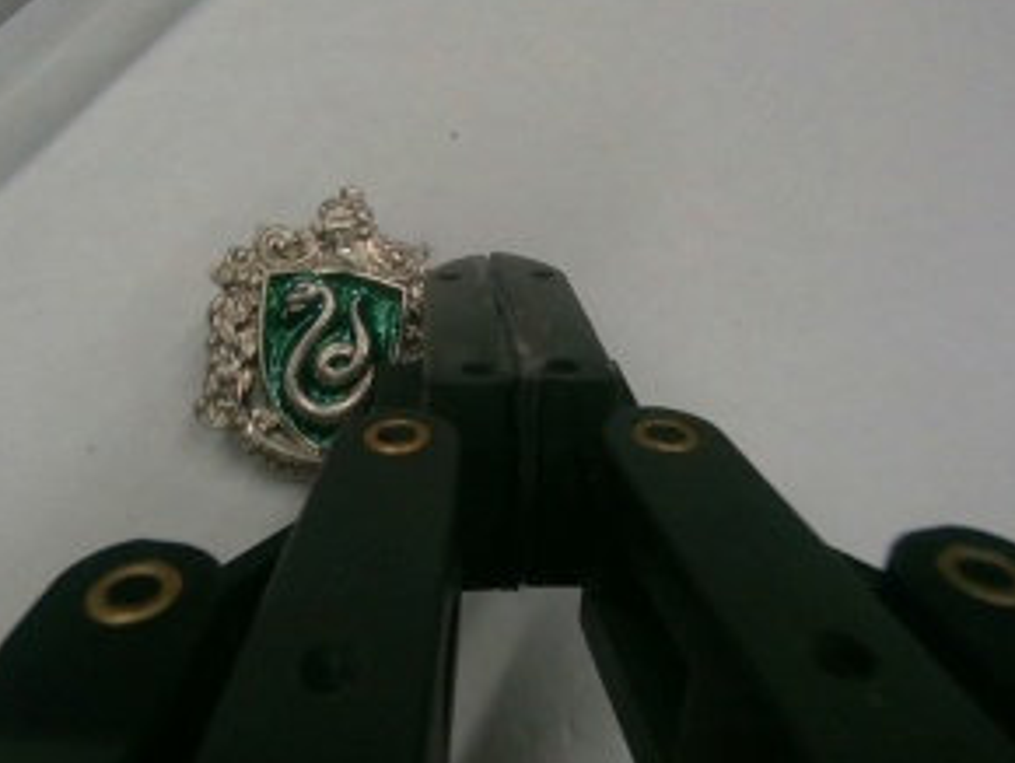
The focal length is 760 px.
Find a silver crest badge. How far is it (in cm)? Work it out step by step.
Position in the image: (316, 309)
Endpoints: (213, 424), (384, 234)
Apparent span = sqrt((384 - 213)**2 + (424 - 234)**2) = 256 px
Physical span ~ 3.4 cm
Depth = focal length * physical span / apparent span = 760 * 3.4 / 256 = 10.1 cm
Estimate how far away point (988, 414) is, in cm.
10.8
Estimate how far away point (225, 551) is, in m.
0.098
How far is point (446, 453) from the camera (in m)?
0.072
